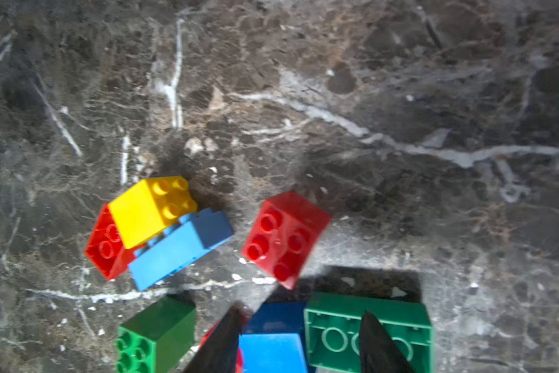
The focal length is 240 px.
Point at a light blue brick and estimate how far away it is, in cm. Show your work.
Location: (182, 250)
Edge pixels: (132, 274), (225, 215)
Size in pixels = √((225 - 132)² + (274 - 215)²) = 110 px
Real size ≈ 7.2 cm
Distance from the camera = focal length · real size / size in pixels = 240 · 7.2 / 110 = 15.7 cm
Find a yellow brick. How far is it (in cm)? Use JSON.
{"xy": [145, 210], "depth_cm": 15.1}
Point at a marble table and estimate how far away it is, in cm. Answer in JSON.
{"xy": [401, 78], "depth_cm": 12.8}
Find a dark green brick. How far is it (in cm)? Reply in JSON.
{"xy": [412, 337], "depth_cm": 11.8}
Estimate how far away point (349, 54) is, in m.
0.135
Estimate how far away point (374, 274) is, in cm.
14.2
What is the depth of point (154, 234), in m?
0.154
